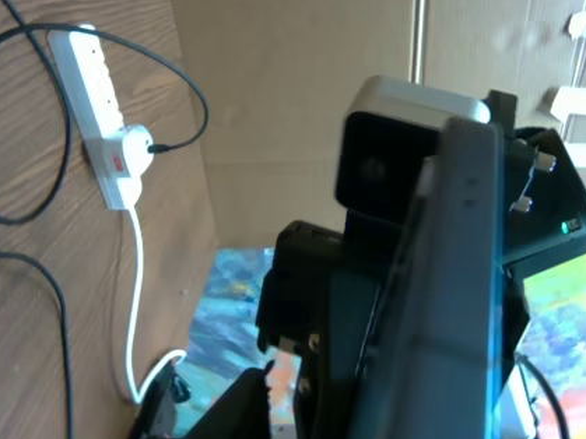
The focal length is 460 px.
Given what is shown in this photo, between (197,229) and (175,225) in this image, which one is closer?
(175,225)

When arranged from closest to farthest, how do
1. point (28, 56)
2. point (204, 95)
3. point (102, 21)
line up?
point (28, 56), point (102, 21), point (204, 95)

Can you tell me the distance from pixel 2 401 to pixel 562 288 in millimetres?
1166

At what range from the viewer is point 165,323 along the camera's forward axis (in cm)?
73.0

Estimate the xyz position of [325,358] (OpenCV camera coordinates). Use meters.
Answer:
(0.010, 0.041, 0.134)

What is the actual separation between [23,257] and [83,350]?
0.456 feet

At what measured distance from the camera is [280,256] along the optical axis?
0.572 feet

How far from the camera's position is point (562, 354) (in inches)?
47.97

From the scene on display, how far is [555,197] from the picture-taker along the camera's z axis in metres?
0.205

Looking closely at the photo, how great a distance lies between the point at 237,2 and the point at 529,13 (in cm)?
51.5

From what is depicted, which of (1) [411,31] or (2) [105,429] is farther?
(1) [411,31]

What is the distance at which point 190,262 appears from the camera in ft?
2.803

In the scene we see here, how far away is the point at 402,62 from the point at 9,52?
0.630 metres

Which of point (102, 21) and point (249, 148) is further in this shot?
point (249, 148)

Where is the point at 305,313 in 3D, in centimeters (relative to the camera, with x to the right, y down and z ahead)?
(0.5, 3.9, 18.5)

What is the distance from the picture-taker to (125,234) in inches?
23.73

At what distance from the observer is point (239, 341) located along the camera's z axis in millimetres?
1249

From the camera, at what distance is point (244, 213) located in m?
1.019

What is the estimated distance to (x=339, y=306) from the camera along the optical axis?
0.484 feet

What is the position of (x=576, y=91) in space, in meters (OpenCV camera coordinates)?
(0.547, -0.247, 0.838)

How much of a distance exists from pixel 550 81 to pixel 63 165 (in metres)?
0.832

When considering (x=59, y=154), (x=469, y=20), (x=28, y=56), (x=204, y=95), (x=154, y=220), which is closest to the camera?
(x=28, y=56)

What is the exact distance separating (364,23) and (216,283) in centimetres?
68.4
